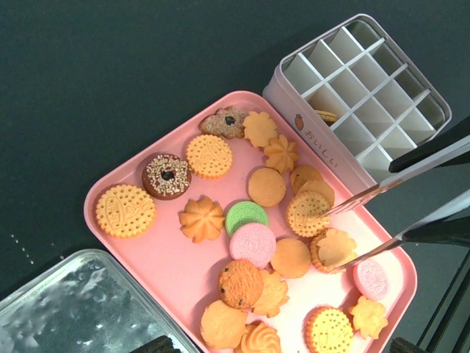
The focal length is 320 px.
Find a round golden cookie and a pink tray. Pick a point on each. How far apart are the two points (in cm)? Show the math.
Round golden cookie: pixel (126, 207), depth ≈ 27.8 cm
Pink tray: pixel (174, 266), depth ≈ 28.7 cm
Gap in the image plane ≈ 6.6 cm
Depth gap = 28.7 - 27.8 = 0.9 cm
Total distance = sqrt(gap in the image plane^2 + depth gap^2) = sqrt(6.6^2 + 0.9^2) = 6.7 cm
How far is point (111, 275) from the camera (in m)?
0.27
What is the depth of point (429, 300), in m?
0.38
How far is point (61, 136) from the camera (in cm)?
29.0
